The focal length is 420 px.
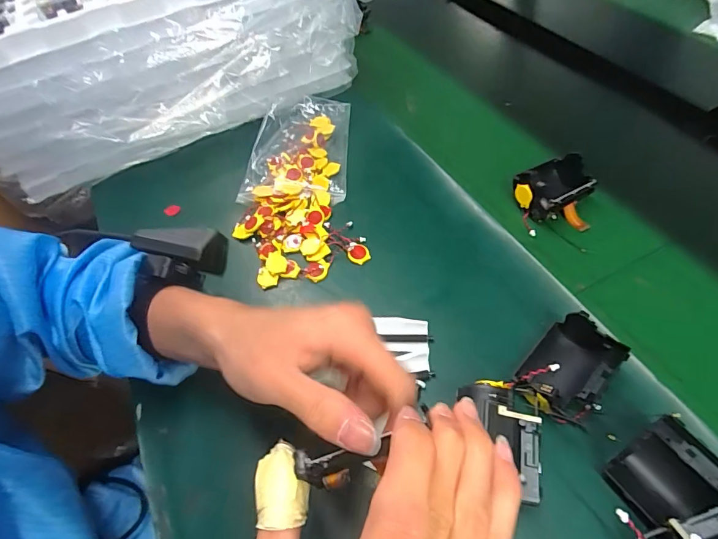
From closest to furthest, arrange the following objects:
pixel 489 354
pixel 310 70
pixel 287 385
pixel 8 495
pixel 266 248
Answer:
pixel 287 385 < pixel 8 495 < pixel 489 354 < pixel 266 248 < pixel 310 70

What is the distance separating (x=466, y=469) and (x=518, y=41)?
0.71 metres

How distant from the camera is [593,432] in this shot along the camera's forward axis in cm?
29.4

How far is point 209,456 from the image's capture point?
312 millimetres

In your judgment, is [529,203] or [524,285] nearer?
[524,285]

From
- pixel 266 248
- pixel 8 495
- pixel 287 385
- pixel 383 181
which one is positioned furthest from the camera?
pixel 383 181

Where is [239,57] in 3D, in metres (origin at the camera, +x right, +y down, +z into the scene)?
(-0.138, -0.246, 0.487)

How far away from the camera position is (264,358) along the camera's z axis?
0.21m

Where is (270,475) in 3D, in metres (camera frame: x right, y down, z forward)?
(-0.042, 0.097, 0.198)

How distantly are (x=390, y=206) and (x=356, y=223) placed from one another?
0.129ft

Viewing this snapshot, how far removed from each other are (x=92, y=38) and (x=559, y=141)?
21.52 inches

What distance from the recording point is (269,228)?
0.43 m

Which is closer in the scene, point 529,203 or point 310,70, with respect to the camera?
point 529,203

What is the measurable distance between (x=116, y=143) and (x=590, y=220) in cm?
53.0

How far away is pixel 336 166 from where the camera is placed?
1.595ft

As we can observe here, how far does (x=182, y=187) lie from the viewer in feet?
1.82

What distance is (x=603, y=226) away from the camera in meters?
0.42

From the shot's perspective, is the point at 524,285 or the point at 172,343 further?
the point at 524,285

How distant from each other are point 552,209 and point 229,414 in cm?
34.3

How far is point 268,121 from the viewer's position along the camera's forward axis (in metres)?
0.51

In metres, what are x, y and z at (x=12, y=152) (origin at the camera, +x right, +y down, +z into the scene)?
(-0.385, -0.130, 0.466)

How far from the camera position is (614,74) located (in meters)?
0.59

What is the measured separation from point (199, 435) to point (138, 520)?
0.611 feet
